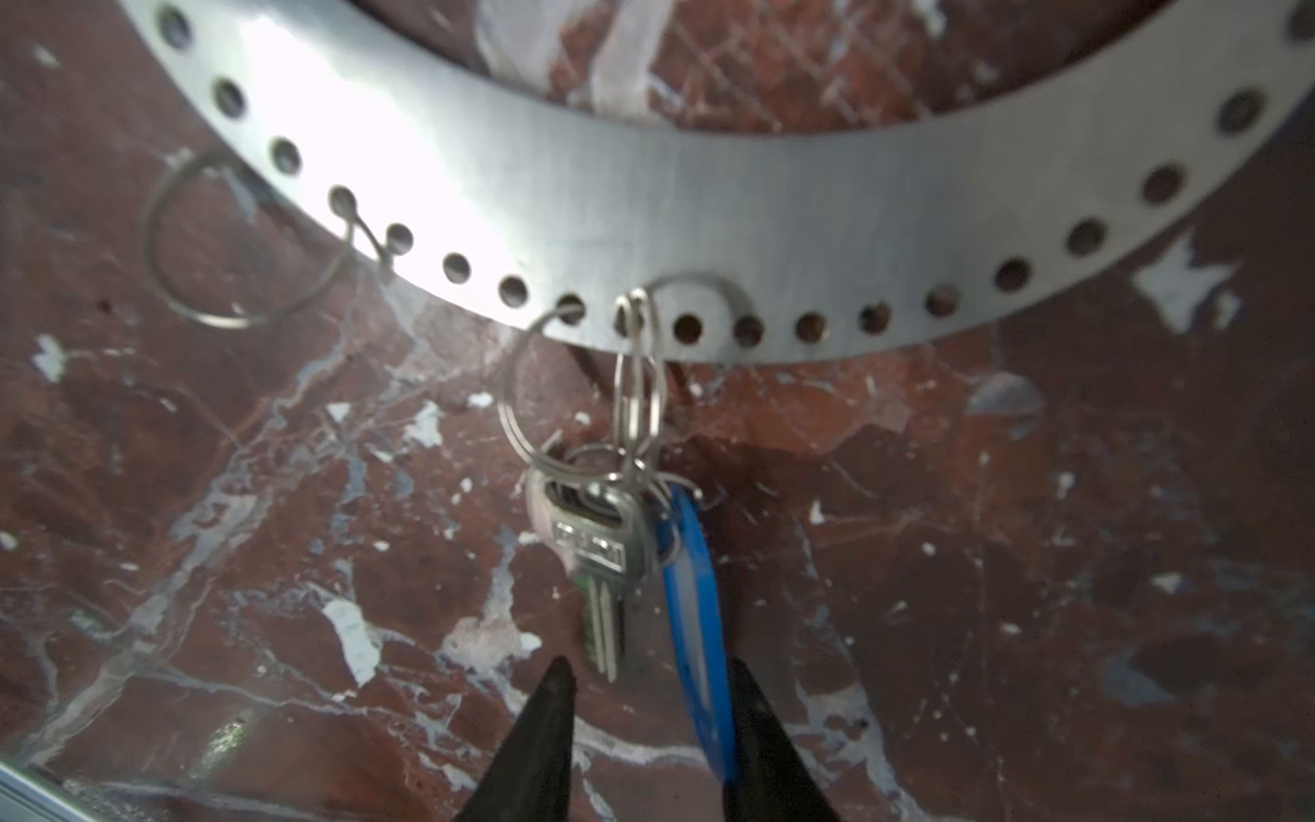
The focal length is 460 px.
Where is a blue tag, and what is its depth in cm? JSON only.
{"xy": [693, 625], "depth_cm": 8.4}
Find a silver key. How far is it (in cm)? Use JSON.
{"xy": [600, 561], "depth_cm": 8.0}
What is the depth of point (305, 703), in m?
0.119
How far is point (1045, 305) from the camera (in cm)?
6.3
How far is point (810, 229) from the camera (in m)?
0.061
